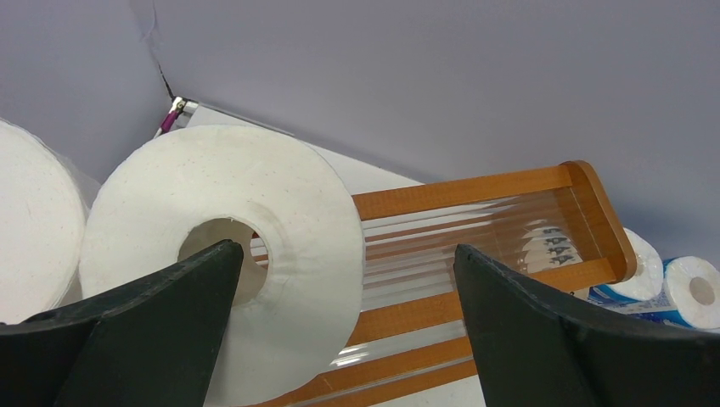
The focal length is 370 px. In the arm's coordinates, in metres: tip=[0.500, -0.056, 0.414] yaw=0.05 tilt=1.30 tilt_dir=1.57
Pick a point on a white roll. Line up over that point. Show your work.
White roll: at (41, 207)
Going straight down, the gripper lands at: (345, 249)
Error right in the image ≈ -0.119 m
Error up in the image ≈ 0.011 m
Image right, in the arm's axes = (cos(yaw), sin(yaw)) = (cos(0.05), sin(0.05)) = (0.999, 0.050)
Image up, in the arm's axes = (-sin(yaw), cos(yaw)) = (-0.050, 0.999)
Move = error right × image right + error up × image up = -0.119 × (0.999, 0.050) + 0.011 × (-0.050, 0.999) = (-0.119, 0.005) m
Target = tip + move = (0.500, -0.056) + (-0.119, 0.005) = (0.381, -0.051) m
Distance to move = √((-0.119)² + 0.005²) = 0.119 m
Lined up already (within 0.02 m)? 0.119 ≥ 0.02, so no
